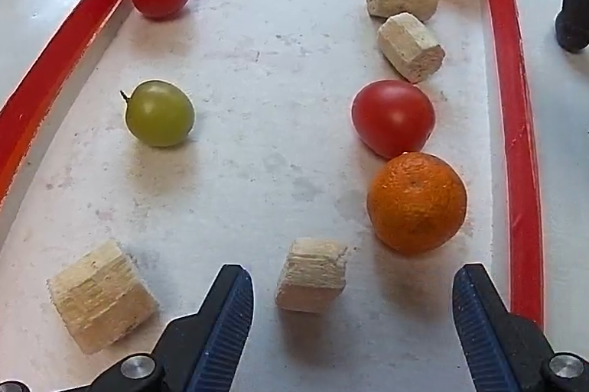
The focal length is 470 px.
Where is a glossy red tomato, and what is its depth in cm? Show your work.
Position in the image: (392, 116)
Opposite edges: (354, 129), (433, 105)
Size in the image = √((433 - 354)² + (129 - 105)²) = 83 px
Physical size ≈ 3.3 cm
Distance from the camera = focal length × physical size / size in the image = 470 × 3.3 / 83 = 18.7 cm
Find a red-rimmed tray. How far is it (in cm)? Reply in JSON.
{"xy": [515, 79], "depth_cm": 21.3}
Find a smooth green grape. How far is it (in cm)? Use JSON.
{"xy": [160, 113], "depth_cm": 17.1}
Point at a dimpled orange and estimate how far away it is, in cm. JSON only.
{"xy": [417, 201], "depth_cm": 15.8}
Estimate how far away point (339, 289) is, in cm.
14.5
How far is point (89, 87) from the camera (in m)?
0.20
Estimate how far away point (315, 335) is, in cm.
15.5
